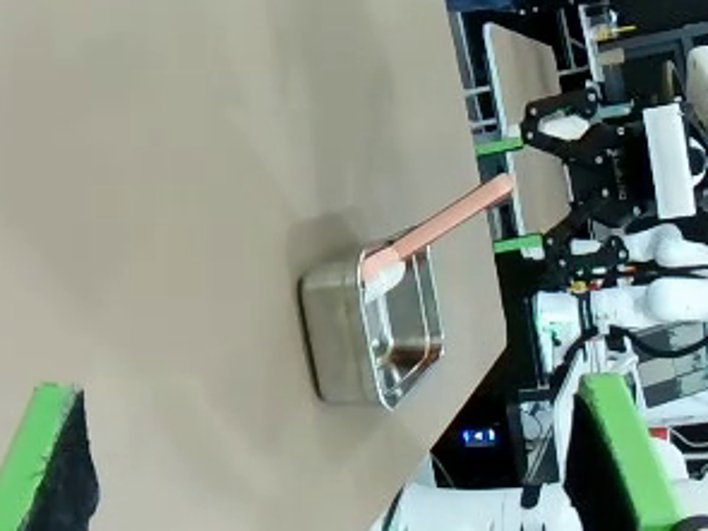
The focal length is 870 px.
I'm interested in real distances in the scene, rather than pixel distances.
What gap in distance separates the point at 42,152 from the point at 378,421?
0.451 metres

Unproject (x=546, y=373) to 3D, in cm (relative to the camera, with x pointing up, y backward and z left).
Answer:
(-28.5, -221.5, -49.5)

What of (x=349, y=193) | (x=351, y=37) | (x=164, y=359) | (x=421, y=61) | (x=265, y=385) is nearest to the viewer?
(x=164, y=359)

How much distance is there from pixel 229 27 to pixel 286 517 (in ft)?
1.160

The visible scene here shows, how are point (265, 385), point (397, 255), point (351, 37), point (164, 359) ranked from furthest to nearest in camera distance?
1. point (351, 37)
2. point (397, 255)
3. point (265, 385)
4. point (164, 359)

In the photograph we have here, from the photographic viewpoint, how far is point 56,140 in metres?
0.425

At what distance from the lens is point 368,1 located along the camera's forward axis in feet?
2.991

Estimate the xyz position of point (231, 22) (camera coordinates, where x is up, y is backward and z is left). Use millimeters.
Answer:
(176, -614, 89)

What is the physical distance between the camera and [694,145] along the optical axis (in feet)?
1.942

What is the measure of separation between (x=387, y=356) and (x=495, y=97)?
4.778 feet

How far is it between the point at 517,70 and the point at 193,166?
1.940m

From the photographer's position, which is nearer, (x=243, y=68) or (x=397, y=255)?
(x=243, y=68)

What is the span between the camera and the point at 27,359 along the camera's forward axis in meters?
0.389

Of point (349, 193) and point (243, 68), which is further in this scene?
point (349, 193)

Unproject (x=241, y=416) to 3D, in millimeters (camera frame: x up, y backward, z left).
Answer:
(-100, -564, 73)

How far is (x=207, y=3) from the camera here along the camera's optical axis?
1.924 ft

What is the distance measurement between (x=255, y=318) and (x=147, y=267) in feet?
0.412

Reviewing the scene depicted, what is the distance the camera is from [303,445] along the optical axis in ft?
2.097

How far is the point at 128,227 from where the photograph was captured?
18.73 inches

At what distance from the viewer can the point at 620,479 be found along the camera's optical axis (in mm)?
122

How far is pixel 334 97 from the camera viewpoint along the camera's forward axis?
77.8cm

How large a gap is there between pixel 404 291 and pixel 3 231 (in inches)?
18.35

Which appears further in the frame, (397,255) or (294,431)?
(397,255)
